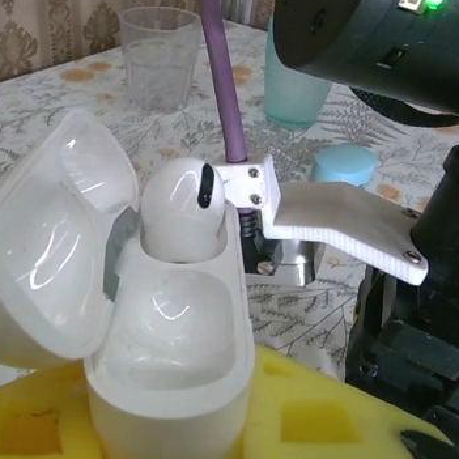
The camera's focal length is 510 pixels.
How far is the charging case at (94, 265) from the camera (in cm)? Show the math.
Physical size ≈ 4.3 cm
Edges: (9, 172), (241, 428)
Size in pixels = √((241 - 9)² + (428 - 172)²) = 345 px
Depth = focal length × physical size / size in pixels = 510 × 4.3 / 345 = 6.4 cm
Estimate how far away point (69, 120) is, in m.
0.091
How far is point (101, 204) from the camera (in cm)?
8.9
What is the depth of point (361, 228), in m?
0.172
